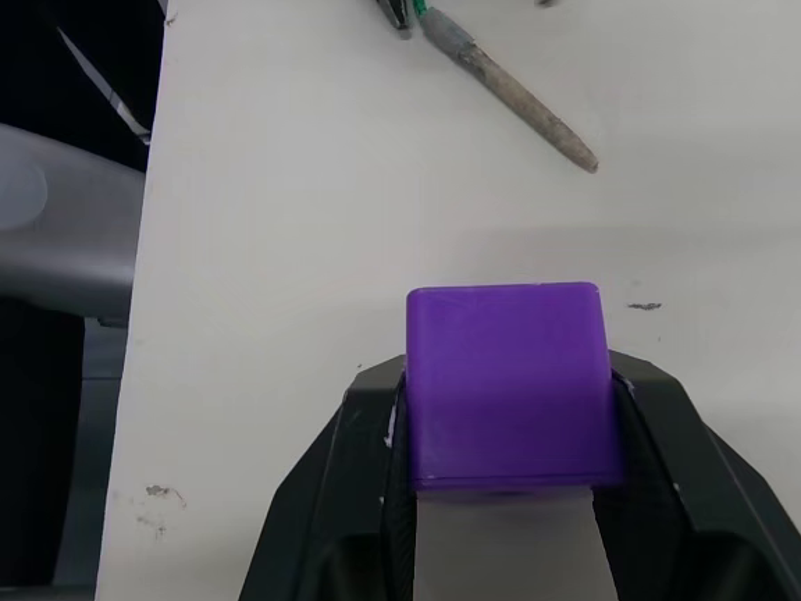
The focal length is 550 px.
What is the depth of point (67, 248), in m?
0.248
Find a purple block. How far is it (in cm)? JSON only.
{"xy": [508, 373], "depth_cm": 7.7}
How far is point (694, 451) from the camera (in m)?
0.065
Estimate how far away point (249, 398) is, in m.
0.108
